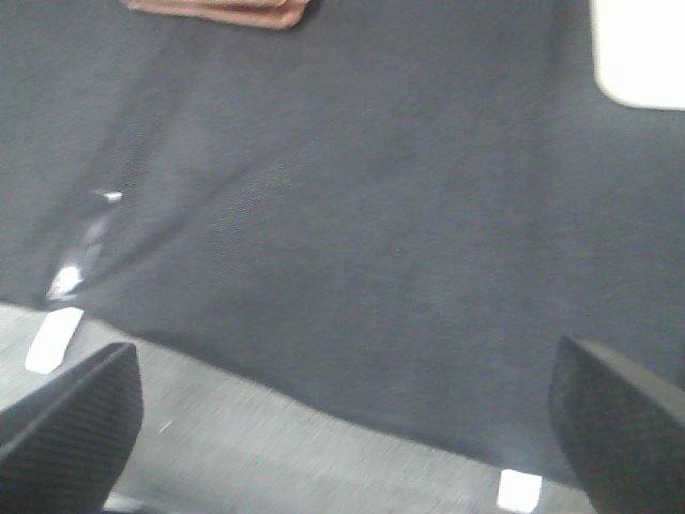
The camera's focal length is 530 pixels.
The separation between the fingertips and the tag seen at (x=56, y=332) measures 13.1in.
